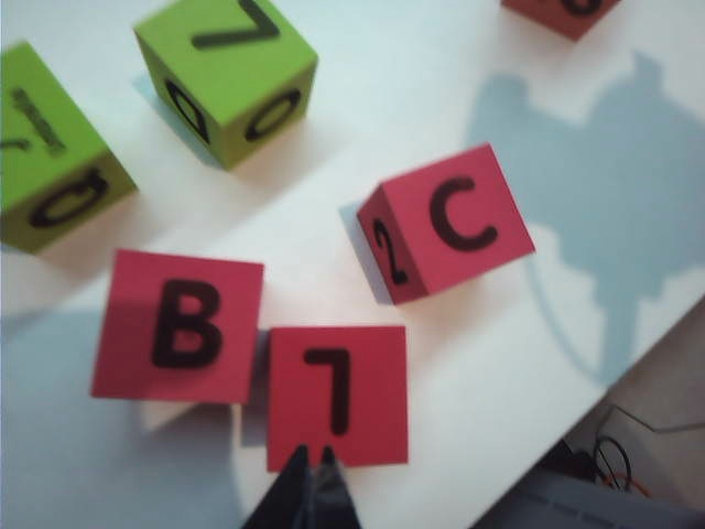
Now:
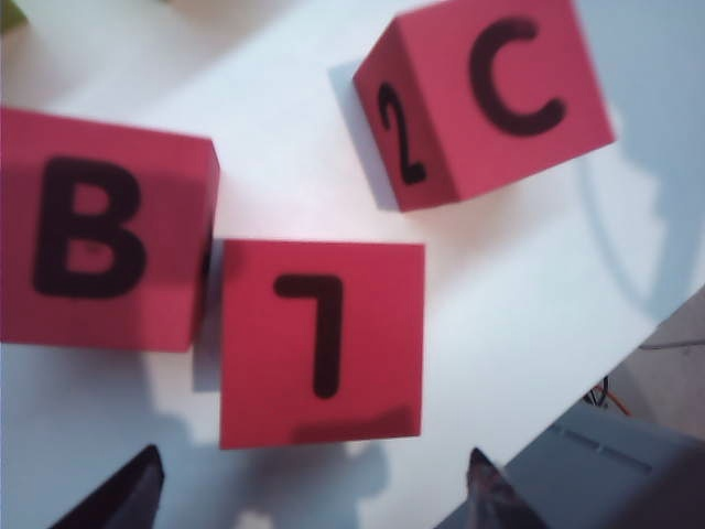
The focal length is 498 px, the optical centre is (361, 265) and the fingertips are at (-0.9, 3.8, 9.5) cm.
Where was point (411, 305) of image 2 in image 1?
[397, 368]
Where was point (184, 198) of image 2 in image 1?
[247, 302]
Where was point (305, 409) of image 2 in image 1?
[325, 443]
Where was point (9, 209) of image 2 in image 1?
[140, 313]
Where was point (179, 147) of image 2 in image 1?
[245, 269]
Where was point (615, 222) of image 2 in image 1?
[561, 309]
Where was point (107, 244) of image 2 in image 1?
[198, 332]
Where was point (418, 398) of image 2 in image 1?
[405, 434]
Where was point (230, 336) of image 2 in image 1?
[275, 391]
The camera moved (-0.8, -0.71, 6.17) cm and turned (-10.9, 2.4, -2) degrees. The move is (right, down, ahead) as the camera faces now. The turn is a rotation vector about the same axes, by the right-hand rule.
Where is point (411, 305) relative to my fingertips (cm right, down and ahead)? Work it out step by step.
In image 1: (397, 368)
Lens distortion: small
Corrected for the turn = (397, 368) rotated by (10.9, -2.4, 2) degrees = (374, 273)
Shift in x = 374 - 411 = -37 px
Pixels from centre = 374 - 361 = 13 px
Depth = (focal length * move right - pixels from centre * move ahead) / shift = (498 * (-0.8) - 13 * 6.17) / (-37) = (-398.4 - 80.21) / (-37) = -478.61 / (-37) = 12.9 cm
Right of the camera = (x - centre x) * depth / focal length = (411 - 361) * 12.9 / 498 = 1.3 cm
Down from the camera = (y - centre y) * depth / focal length = (305 - 265) * 12.9 / 498 = 1.0 cm
Offset = (right, down, depth) - fingertips = (1.3, 1.0, 12.9) - (-0.9, 3.8, 9.5) = (2.2, -2.8, 3.4) cm
Would closing now pinch that exact spot? no
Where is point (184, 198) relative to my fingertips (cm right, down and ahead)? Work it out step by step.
In image 1: (247, 302)
Lens distortion: small
Corrected for the turn = (247, 302) rotated by (10.9, -2.4, 2) degrees = (225, 202)
Shift in x = 225 - 184 = 41 px
Pixels from centre = 225 - 361 = -136 px
Depth = (focal length * move right - pixels from centre * move ahead) / shift = (498 * (-0.8) - (-136) * 6.17) / 41 = (-398.4 - (-839.12)) / 41 = 440.72 / 41 = 10.7 cm
Right of the camera = (x - centre x) * depth / focal length = (184 - 361) * 10.7 / 498 = -3.8 cm
Down from the camera = (y - centre y) * depth / focal length = (198 - 265) * 10.7 / 498 = -1.4 cm
Offset = (right, down, depth) - fingertips = (-3.8, -1.4, 10.7) - (-0.9, 3.8, 9.5) = (-2.9, -5.2, 1.2) cm
Would closing now pinch that exact spot? no
